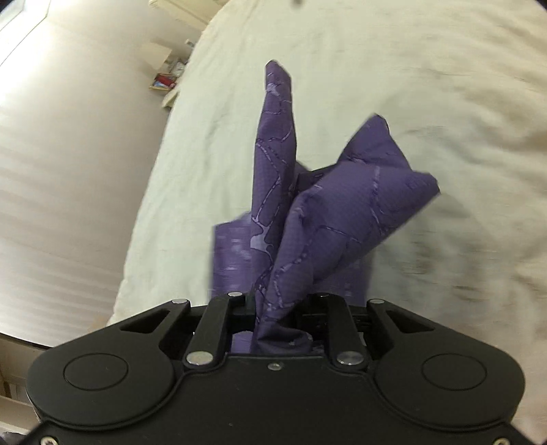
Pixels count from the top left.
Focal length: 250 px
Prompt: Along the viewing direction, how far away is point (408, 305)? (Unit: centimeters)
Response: 22.6 centimeters.

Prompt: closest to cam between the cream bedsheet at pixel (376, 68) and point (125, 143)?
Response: The nearer one is the cream bedsheet at pixel (376, 68).

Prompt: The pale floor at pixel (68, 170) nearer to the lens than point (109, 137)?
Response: Yes.

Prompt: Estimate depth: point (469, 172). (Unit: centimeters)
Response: Point (469, 172) sits about 21.1 centimeters away.

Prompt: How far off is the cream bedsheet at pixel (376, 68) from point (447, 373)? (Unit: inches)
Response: Roughly 17.0 inches in a straight line.

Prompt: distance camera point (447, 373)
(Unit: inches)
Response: 1.9 inches or so.

